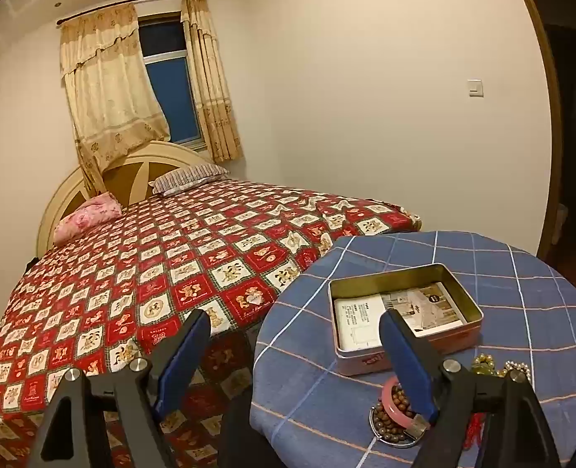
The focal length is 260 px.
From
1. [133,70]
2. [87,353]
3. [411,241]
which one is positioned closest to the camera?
[87,353]

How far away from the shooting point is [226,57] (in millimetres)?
2103

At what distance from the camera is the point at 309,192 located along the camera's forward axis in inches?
45.42

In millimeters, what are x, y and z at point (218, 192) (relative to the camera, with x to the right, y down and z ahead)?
(-425, -259, 1525)

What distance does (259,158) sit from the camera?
260.9 cm

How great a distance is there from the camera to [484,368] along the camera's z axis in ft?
0.658

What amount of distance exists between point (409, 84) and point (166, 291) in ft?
5.371

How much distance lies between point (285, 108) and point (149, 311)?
2.296 m

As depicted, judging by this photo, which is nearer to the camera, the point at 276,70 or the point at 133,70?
the point at 133,70

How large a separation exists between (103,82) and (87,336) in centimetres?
215.4

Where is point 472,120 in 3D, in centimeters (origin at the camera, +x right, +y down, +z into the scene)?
(100.3, -63.5, 103.0)

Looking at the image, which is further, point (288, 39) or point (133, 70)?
point (288, 39)

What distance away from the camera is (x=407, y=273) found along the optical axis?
1.263 ft

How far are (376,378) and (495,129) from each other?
1.406 metres

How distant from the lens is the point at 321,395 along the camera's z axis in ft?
0.815

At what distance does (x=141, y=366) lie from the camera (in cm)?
7.0

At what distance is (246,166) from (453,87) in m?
2.031

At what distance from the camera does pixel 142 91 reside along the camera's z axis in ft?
5.661

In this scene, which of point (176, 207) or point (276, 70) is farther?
point (276, 70)

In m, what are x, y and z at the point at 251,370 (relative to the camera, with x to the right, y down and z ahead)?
(-0.079, 0.286, 0.481)

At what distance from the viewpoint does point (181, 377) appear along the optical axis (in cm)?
7.9

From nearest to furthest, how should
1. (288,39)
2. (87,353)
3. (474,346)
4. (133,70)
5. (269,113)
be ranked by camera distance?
(474,346), (87,353), (133,70), (288,39), (269,113)

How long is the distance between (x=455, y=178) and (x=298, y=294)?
4.435 feet
